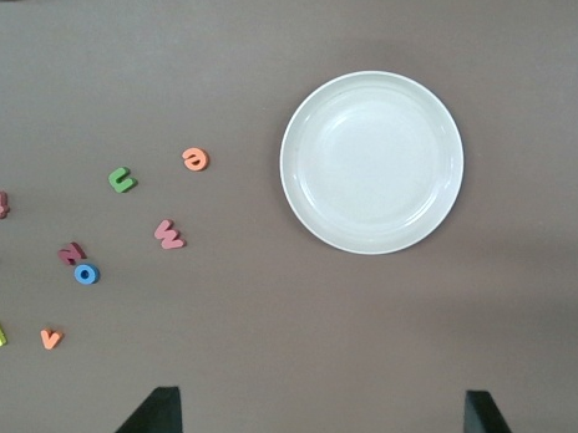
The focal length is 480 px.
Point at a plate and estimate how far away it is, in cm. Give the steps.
Location: (371, 164)
Endpoints: (280, 162), (462, 162)
Size in pixels = 462 - 280 = 182 px
Actual size ≈ 19.8 cm
Depth = focal length · actual size / size in pixels = 480 · 19.8 / 182 = 52.2 cm
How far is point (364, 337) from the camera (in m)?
0.590
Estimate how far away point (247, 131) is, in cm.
54.4
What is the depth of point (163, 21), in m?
0.522
